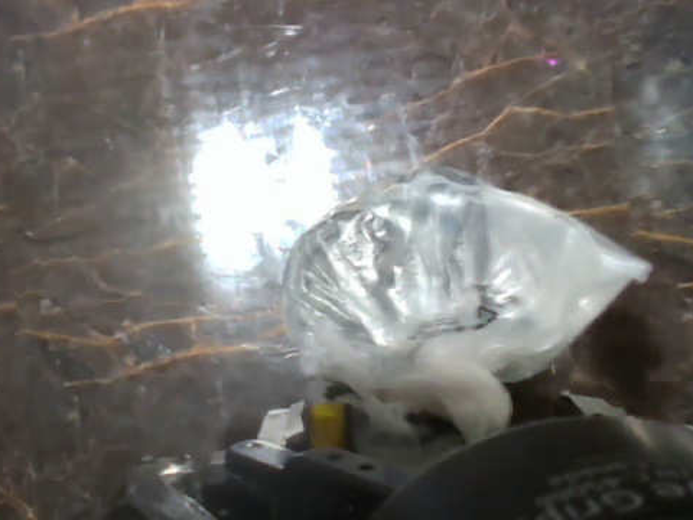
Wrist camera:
How far off is the surface at (215, 45) from the surface at (485, 317) (mm)? Leave out the unit. -> 159
Which is closer to where the photo was taken from, the surface at (137, 386) or the surface at (485, 317)? -> surface at (485, 317)
If I'm looking through this camera, how far away is the surface at (615, 72) (mm)? Leave out the unit. -> 283
